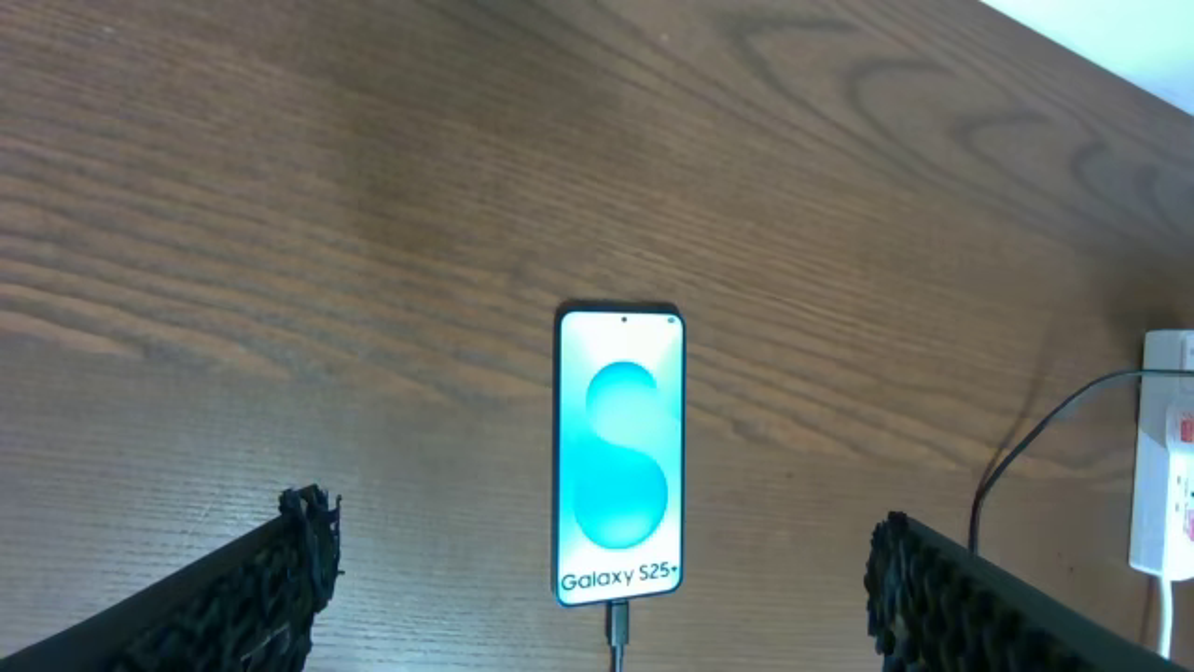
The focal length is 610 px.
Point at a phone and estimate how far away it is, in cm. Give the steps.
Position in the image: (620, 338)
Opposite edges: (617, 598), (620, 303)
Span in the image = √((620 − 617)² + (598 − 303)²) = 295 px
Real span ≈ 16.0 cm
Distance = focal length × real span ÷ span in the image = 610 × 16.0 ÷ 295 = 33.1 cm
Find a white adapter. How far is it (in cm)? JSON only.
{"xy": [1163, 501], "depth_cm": 49.4}
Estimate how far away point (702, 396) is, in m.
0.36
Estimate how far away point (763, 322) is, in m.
0.38
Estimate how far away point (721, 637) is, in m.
0.36
